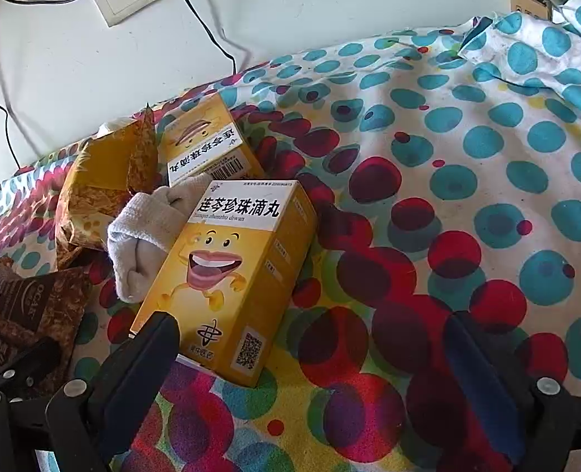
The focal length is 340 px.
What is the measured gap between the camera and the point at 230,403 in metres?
0.13

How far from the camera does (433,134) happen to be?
0.18 metres

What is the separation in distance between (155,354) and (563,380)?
0.14 metres

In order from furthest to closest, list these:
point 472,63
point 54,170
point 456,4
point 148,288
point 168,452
point 54,170 > point 456,4 > point 472,63 > point 148,288 > point 168,452

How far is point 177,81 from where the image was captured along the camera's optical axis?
35.4 centimetres

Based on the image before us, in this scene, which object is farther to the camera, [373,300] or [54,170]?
[54,170]

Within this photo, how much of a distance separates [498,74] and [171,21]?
31.8cm

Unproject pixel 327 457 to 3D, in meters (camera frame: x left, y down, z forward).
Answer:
(-0.012, 0.078, 0.101)

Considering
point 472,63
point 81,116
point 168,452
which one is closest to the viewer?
point 168,452

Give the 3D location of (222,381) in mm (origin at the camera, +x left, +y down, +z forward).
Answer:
(29, 62, 134)

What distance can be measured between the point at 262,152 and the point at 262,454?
175 mm

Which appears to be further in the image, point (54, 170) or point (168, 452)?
point (54, 170)

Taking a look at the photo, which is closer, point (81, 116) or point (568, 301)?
point (568, 301)

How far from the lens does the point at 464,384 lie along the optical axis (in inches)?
3.36

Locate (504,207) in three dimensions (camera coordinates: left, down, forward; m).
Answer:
(-0.097, -0.012, 0.134)

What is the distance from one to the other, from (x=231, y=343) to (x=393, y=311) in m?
0.06

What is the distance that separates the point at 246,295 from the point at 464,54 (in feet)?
0.73

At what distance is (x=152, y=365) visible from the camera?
9.1 centimetres

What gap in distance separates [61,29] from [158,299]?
384mm

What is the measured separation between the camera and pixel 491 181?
0.14m

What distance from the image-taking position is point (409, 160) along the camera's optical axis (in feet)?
0.56

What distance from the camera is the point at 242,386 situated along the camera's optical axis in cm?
13.0

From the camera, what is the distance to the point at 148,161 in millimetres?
217
